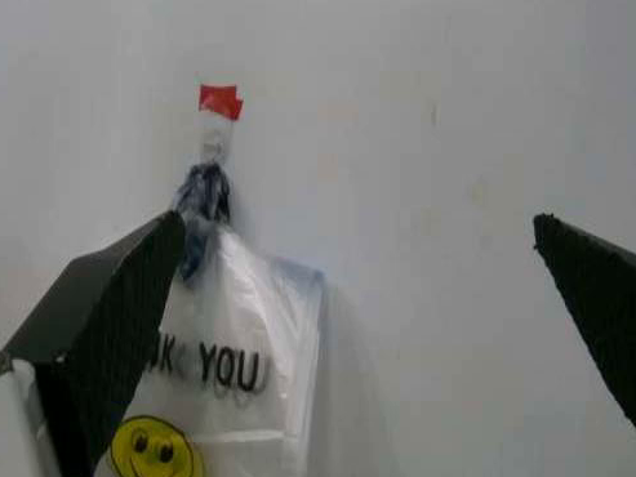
Which sits further from the lens, point (556,177) or point (253,197)? point (253,197)
Give the depth of point (511,414) relative to the camera. A rough figure will do. 17 inches
How much distance lies between point (13,312) and point (556,177), point to point? A rough figure will do. 27 inches
For this image, determine the depth of point (416,177). A rough figure will do. 18 inches
